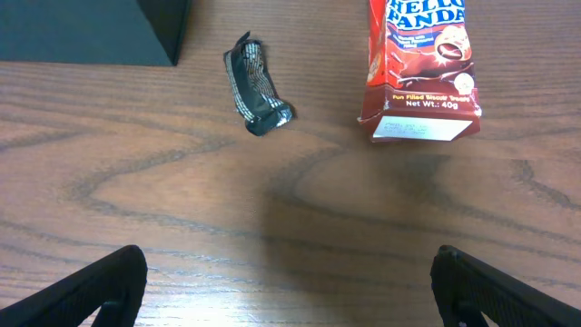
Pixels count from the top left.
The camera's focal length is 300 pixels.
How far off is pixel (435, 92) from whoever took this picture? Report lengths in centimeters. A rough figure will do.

Somewhere near 17 centimeters.

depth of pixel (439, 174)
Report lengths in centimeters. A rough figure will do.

It's about 21 centimeters away.

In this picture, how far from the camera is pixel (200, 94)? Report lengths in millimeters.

Approximately 227 millimeters.

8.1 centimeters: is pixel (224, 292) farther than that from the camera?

yes

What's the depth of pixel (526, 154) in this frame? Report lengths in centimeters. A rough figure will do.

It's about 21 centimeters away.

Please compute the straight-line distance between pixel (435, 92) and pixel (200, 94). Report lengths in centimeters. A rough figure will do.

Roughly 16 centimeters.

